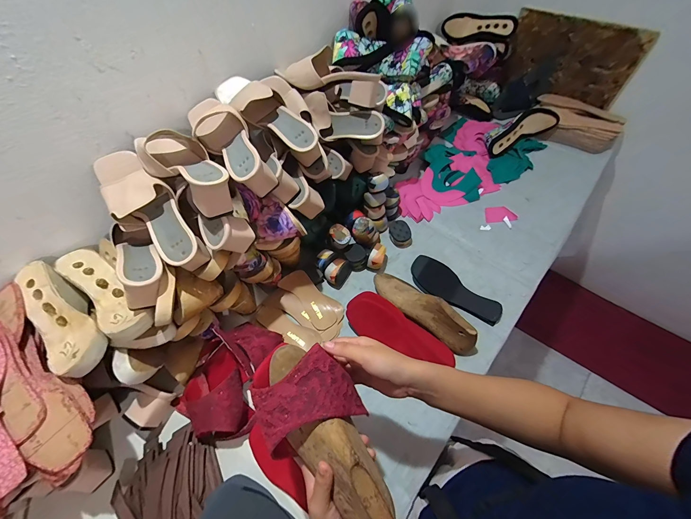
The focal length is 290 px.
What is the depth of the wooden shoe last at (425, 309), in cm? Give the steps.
Edges: (377, 273), (475, 349)
Actual size ≈ 25.5 cm
Size in pixels = √((475 − 377)² + (349 − 273)²) = 124 px
Distance = focal length × actual size ÷ size in pixels = 290 × 25.5 ÷ 124 = 59.6 cm
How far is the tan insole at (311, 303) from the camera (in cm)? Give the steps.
Edges: (289, 273), (335, 324)
Actual size ≈ 15.3 cm
Size in pixels = √((335 − 289)² + (324 − 273)²) = 69 px
Distance = focal length × actual size ÷ size in pixels = 290 × 15.3 ÷ 69 = 64.3 cm
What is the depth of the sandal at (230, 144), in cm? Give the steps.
Edges: (197, 104), (274, 189)
Actual size ≈ 20.4 cm
Size in pixels = √((274 − 197)² + (189 − 104)²) = 115 px
Distance = focal length × actual size ÷ size in pixels = 290 × 20.4 ÷ 115 = 51.4 cm
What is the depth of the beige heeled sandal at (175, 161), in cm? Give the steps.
Edges: (137, 138), (231, 212)
Actual size ≈ 18.8 cm
Size in pixels = √((231 − 137)² + (212 − 138)²) = 120 px
Distance = focal length × actual size ÷ size in pixels = 290 × 18.8 ÷ 120 = 45.4 cm
